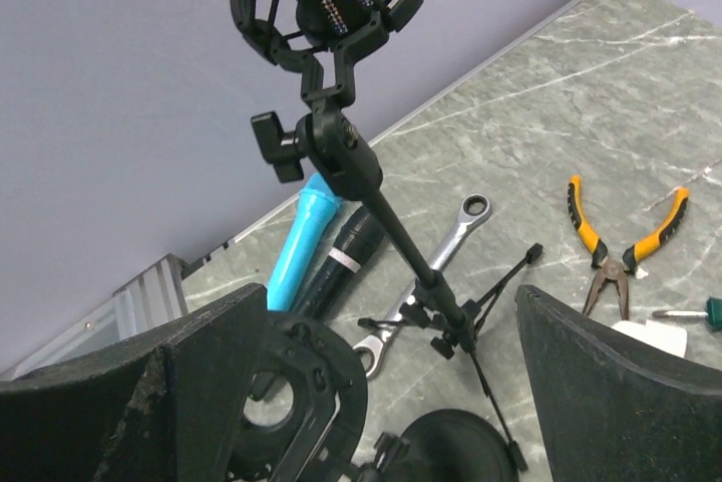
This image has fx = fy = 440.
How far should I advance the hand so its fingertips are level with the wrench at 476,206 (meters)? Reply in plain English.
Counting only the direction the gripper points, the wrench at 476,206 is ahead of the jaw tips by 0.255 m.
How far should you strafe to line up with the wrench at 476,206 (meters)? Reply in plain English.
The side-to-side move that centers the gripper on the wrench at 476,206 is 0.083 m right.
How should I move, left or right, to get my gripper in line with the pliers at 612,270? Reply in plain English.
Horizontally, the pliers at 612,270 is offset from the gripper to the right.
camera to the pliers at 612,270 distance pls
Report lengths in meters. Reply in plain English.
From the viewpoint of this photo, the pliers at 612,270 is 0.392 m away.
